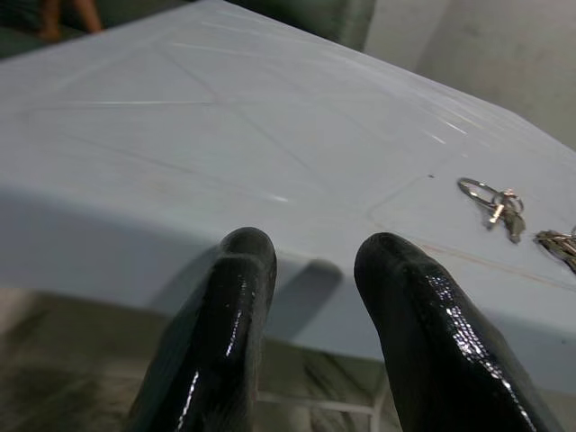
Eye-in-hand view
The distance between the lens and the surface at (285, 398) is 85.9cm.
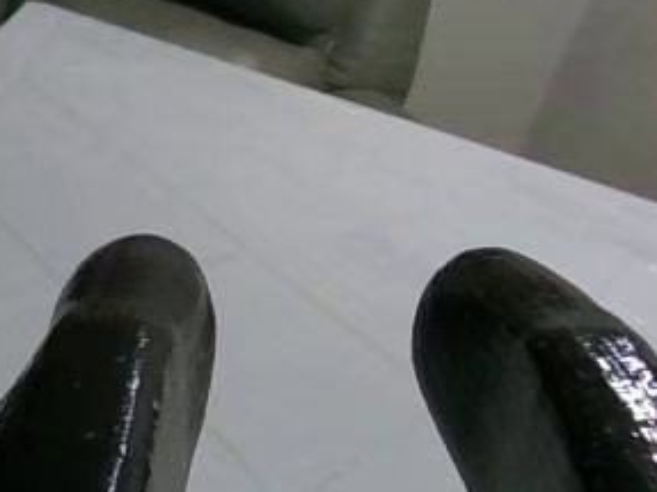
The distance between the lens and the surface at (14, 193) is 39.6cm.
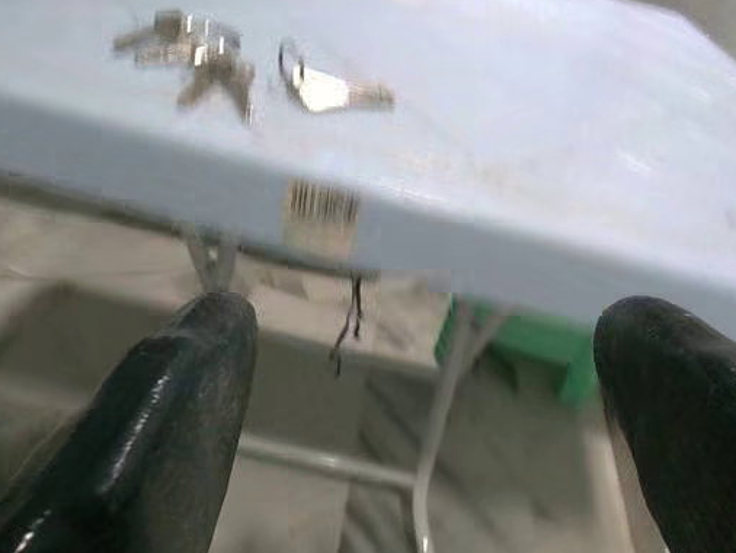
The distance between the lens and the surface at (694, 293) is 23.7cm.
